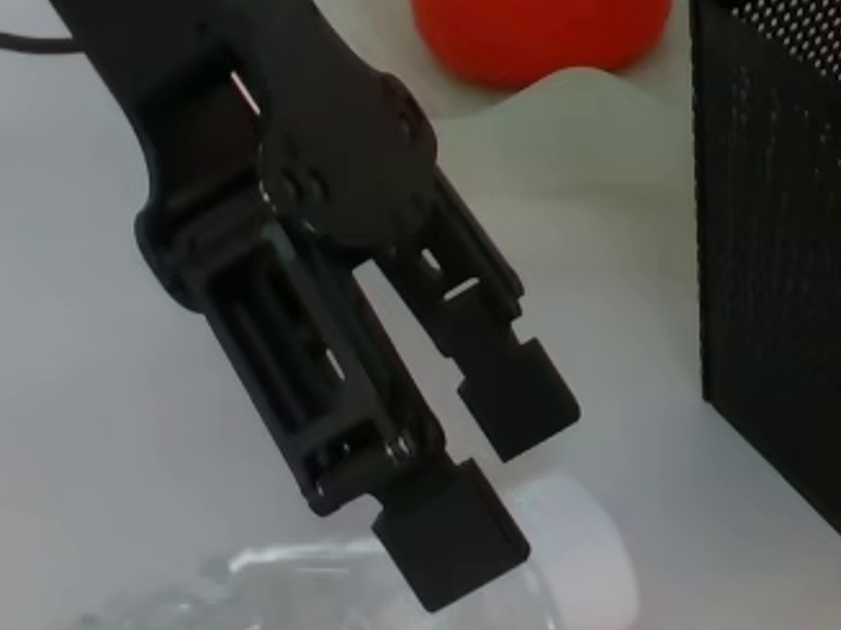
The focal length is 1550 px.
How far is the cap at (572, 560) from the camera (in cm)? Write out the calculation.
Physical span: about 1.6 cm
Opposite edges: (538, 575), (621, 539)
Span in pixels = sqrt((621 - 538)^2 + (575 - 539)^2) = 90 px
Depth = focal length * physical span / span in pixels = 1550 * 1.6 / 90 = 27.6 cm
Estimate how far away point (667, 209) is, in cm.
42.7
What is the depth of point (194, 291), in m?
0.241
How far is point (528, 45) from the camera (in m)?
0.464
